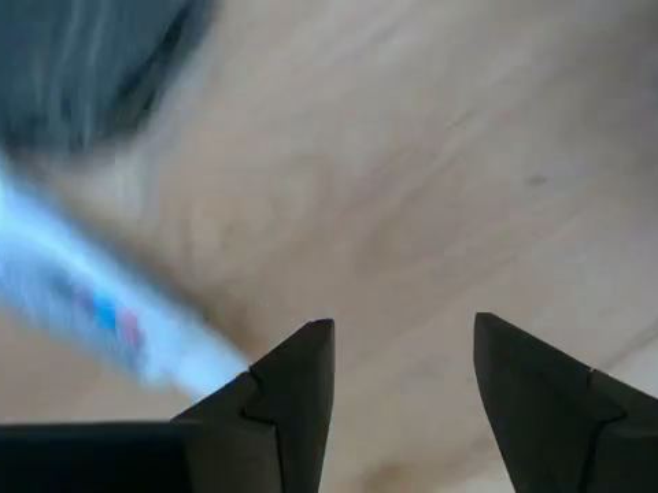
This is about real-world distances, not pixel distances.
Kindly provide the distance between the spot at pixel 551,137 and the spot at pixel 396,247.
Answer:
5.7 cm
Tell me the distance between the camera and the spot at pixel 225,151.
Answer:
13.7 cm
I want to know how far the spot at pixel 396,247 is from the camera.
Answer:
14.0 cm
depth from camera for the spot at pixel 229,96
Answer:
13.4 cm
The spot at pixel 551,137 is how far from the camera?
Answer:
12.9 cm
Tell me the distance from the viewpoint to the spot at pixel 396,154.
Answer:
13.4 cm
What's the distance from my viewpoint to the spot at pixel 607,215?
Answer:
13.3 cm
Estimate the true distance between the spot at pixel 288,292 and the spot at pixel 607,215.
Answer:
10.4 cm
